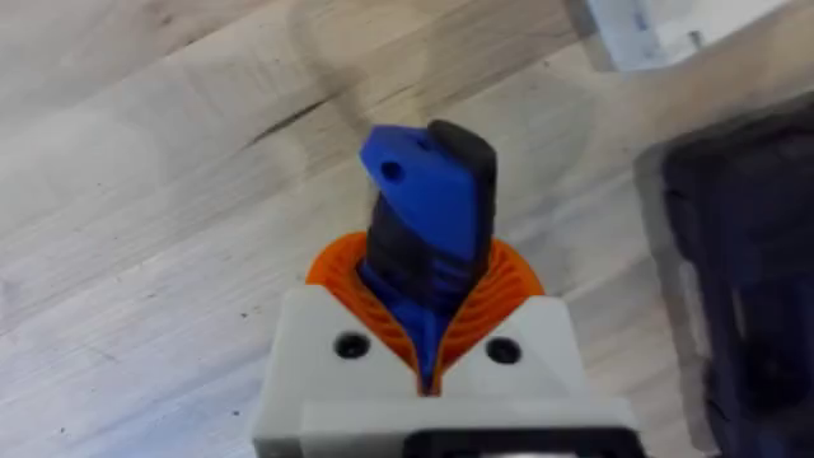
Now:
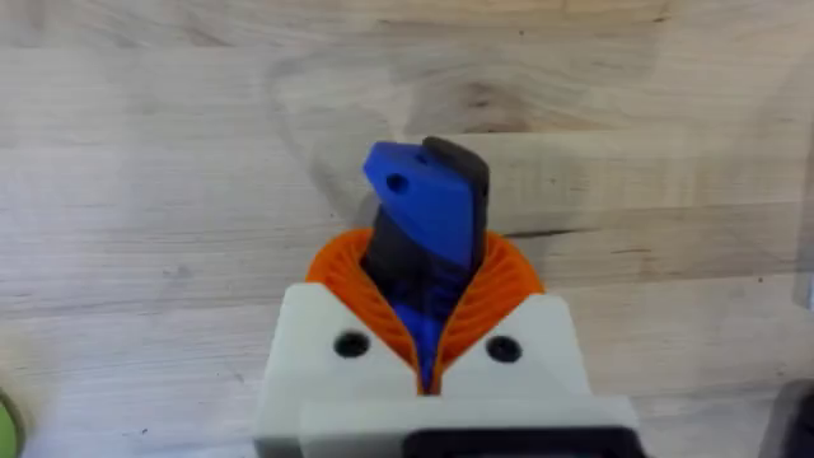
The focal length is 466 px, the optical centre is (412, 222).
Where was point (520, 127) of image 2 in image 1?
[216, 26]
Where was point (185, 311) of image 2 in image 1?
[31, 320]
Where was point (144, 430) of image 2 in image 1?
[62, 429]
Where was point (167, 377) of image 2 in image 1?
[52, 379]
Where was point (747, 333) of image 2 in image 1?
[565, 123]
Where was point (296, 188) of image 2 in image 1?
[54, 176]
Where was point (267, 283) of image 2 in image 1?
[82, 268]
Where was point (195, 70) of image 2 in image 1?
out of view
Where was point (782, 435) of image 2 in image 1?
[659, 208]
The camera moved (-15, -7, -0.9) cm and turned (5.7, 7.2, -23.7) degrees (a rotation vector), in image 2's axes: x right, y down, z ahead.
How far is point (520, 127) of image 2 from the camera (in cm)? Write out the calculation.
Same point in image 1: (216, 26)
Lens distortion: small
With the camera's turn undone = (216, 26) rotated by (-5.7, -7.2, 23.7) degrees = (244, -4)
Parallax in x = 244 - 520 = -276 px
Pixels from centre = 244 - 412 = -168 px
Depth = (focal length * move right - pixels from centre * move ahead) / parallax = (466 * (-15) - (-168) * (-0.9)) / (-276) = (-6990 - 151.2) / (-276) = -7141.2 / (-276) = 25.9 cm
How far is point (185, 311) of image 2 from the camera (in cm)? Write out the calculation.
Same point in image 1: (31, 320)
Lens distortion: small
With the camera's turn undone = (31, 320) rotated by (-5.7, -7.2, 23.7) degrees = (-101, 185)
Parallax in x = -101 - 185 = -286 px
Pixels from centre = -101 - 412 = -513 px
Depth = (focal length * move right - pixels from centre * move ahead) / parallax = (466 * (-15) - (-513) * (-0.9)) / (-286) = (-6990 - 461.7) / (-286) = -7451.7 / (-286) = 26.1 cm
